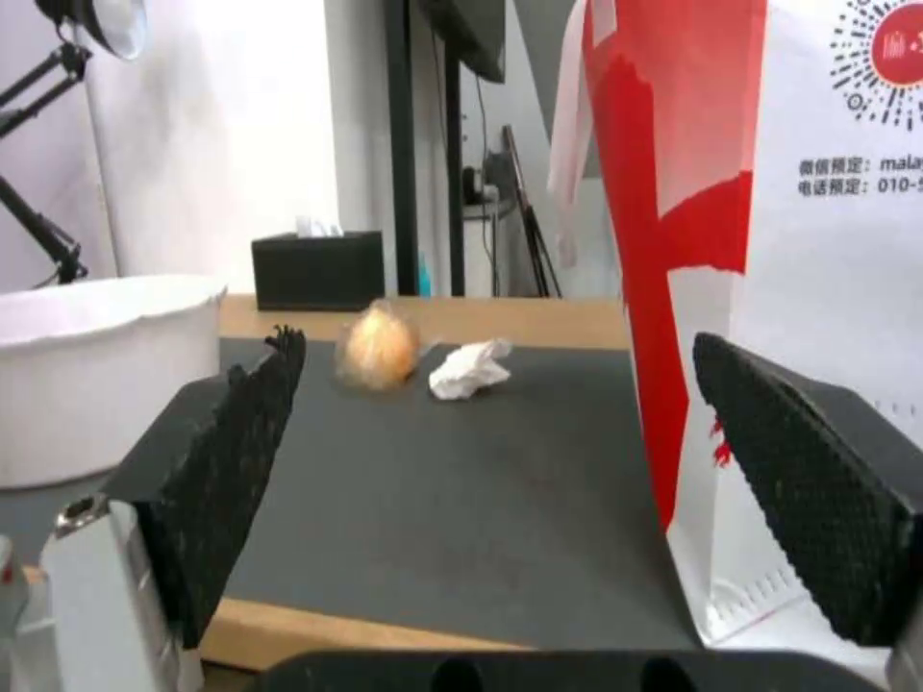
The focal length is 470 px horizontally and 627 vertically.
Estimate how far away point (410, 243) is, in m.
1.027
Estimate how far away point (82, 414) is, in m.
0.347
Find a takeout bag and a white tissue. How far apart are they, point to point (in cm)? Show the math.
Takeout bag: at (758, 123), depth ≈ 18.6 cm
White tissue: at (469, 368), depth ≈ 46.2 cm
Difference in the image plane ≈ 14.0 cm
Depth difference = 46.2 - 18.6 = 27.6 cm
Distance = √(difference in the image plane² + depth difference²) = √(14.0² + 27.6²) = 30.9 cm
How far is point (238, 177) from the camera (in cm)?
92.4
